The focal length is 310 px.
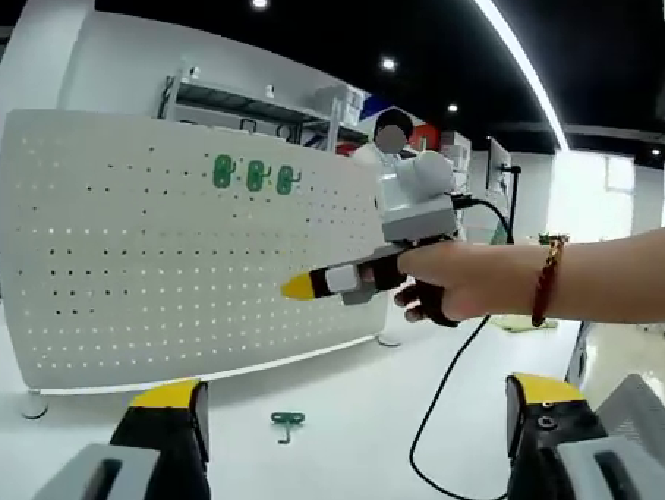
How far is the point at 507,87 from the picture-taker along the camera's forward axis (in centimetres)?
340.3

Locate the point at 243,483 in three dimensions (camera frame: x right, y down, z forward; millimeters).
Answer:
(-98, 247, 251)

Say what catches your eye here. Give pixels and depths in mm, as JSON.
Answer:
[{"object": "tabletop", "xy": [315, 494], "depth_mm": 249}, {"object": "small green hook", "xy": [287, 425], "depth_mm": 358}, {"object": "shelving", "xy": [249, 106], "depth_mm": 2421}]

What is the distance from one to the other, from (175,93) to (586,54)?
12.805ft

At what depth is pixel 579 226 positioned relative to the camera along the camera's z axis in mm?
4288

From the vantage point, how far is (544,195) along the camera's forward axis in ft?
15.60

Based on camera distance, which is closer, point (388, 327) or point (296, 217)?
point (296, 217)

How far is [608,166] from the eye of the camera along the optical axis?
379.5cm

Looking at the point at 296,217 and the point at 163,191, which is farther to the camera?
the point at 296,217

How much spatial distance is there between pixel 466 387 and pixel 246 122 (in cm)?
295.4

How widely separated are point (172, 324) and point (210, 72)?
2860 millimetres

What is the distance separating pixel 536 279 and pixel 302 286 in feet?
0.69

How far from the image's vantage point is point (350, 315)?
61.6 centimetres

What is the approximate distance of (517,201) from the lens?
5091mm

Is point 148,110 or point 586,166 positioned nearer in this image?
point 148,110

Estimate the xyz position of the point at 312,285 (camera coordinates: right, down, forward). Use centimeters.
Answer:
(-1.9, 3.4, 29.7)

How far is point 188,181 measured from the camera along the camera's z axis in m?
0.37

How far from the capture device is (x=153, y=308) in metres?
0.36
